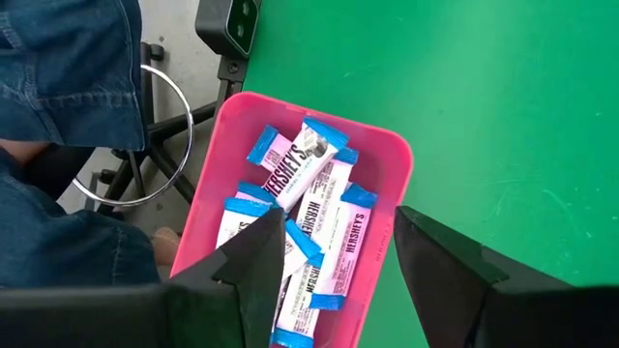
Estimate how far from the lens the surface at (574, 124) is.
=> 24 centimeters
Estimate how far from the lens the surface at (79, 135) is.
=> 47 centimeters
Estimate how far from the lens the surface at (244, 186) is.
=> 25 centimeters
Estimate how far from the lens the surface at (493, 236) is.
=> 24 centimeters
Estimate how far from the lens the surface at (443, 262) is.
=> 8 centimeters
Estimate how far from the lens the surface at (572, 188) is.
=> 24 centimeters
